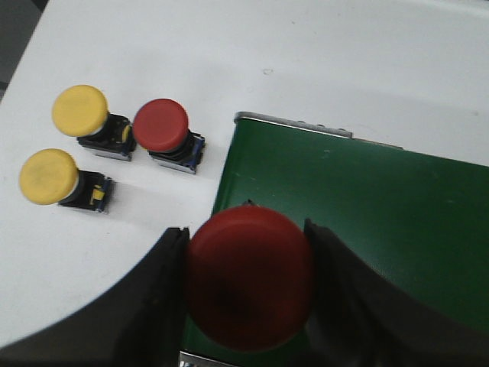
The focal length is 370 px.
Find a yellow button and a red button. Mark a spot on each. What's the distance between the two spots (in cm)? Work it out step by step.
Yellow button: pixel (80, 110), depth ≈ 25.7 cm
Red button: pixel (160, 128), depth ≈ 25.1 cm
Difference across the image ≈ 5.7 cm
Depth difference = 25.7 − 25.1 = 0.6 cm
Total distance = √(difference across the image² + depth difference²) = √(5.7² + 0.6²) = 5.7 cm
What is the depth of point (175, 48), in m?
0.353
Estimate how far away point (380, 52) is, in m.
0.340
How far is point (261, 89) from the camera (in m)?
0.337
